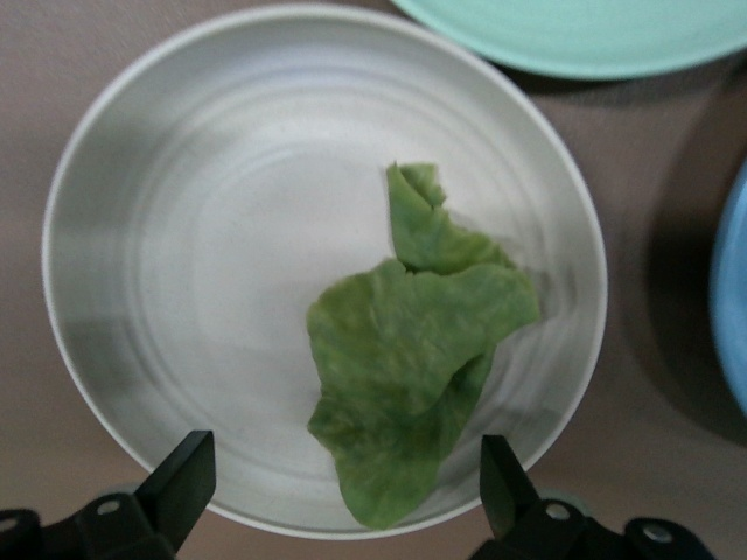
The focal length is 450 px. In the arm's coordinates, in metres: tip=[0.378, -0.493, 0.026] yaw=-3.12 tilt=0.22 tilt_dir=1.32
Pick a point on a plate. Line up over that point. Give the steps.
Plate: pixel (218, 187)
Going straight down, the gripper lands at: (354, 426)
Error right in the picture ≈ -0.049 m
Error up in the picture ≈ 0.094 m
Picture right, in the arm's axes = (cos(yaw), sin(yaw)) = (cos(-3.12), sin(-3.12)) = (-1.000, -0.022)
Picture up, in the arm's axes = (-sin(yaw), cos(yaw)) = (0.022, -1.000)
Move = error right * picture right + error up * picture up = -0.049 * (-1.000, -0.022) + 0.094 * (0.022, -1.000) = (0.051, -0.093) m
Goal = tip + move = (0.378, -0.493) + (0.051, -0.093) = (0.429, -0.586) m
Distance to move = sqrt(0.051^2 + (-0.093)^2) = 0.106 m
Lined up already (within 0.02 m)? 0.106 >= 0.02, so no
